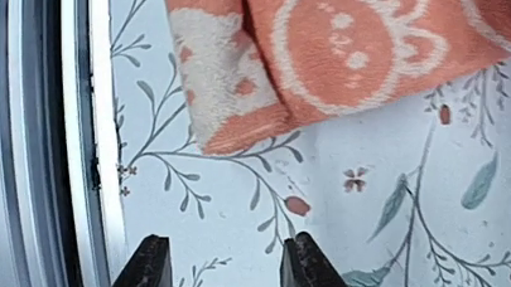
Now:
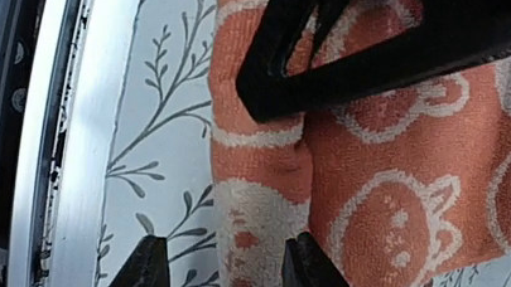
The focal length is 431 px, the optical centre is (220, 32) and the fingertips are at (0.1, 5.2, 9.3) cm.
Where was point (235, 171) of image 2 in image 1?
[173, 5]
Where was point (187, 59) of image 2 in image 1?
out of view
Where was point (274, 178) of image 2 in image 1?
[198, 0]
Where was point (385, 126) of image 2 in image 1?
out of view
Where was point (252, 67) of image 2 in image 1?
out of view
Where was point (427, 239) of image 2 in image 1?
[388, 41]
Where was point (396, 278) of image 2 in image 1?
[362, 82]
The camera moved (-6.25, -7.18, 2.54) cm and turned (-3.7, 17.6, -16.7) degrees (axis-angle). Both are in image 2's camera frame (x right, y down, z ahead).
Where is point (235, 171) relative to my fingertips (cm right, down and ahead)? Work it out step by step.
Match in image 1: (173, 5)
Lens distortion: small
With the camera's turn undone = (173, 5) rotated by (3.7, -17.6, 16.7) degrees = (46, -60)
Shift in y = -60 - 171 = -231 px
Pixels from centre = -60 - 32 = -92 px
Depth = (focal length × move down - pixels from centre × move ahead) / shift = (431 × (-7.18) - (-92) × 2.54) / (-231) = (-3094.58 - (-233.68)) / (-231) = -2860.9 / (-231) = 12.4 cm
Right of the camera ≈ 0.4 cm
Down from the camera ≈ 4.2 cm
Offset = (right, down, depth) - fingertips = (0.4, 4.2, 12.4) - (0.1, 5.2, 9.3) = (0.3, -1.0, 3.1) cm
Would closing now pinch that exact spot? no
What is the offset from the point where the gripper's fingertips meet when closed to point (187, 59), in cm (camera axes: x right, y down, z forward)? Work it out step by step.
Match in image 1: out of view, so can't triangulate
Estimated depth ≈ 14.3 cm
Right of the camera = (x - centre x) × depth / focal length = (187 - 220) × 14.3 / 431 = -1.1 cm
Down from the camera = (y - centre y) × depth / focal length = (59 - 32) × 14.3 / 431 = 0.9 cm
Offset = (right, down, depth) - fingertips = (-1.1, 0.9, 14.3) - (0.1, 5.2, 9.3) = (-1.2, -4.3, 5.0) cm
Would closing now pinch that exact spot? no
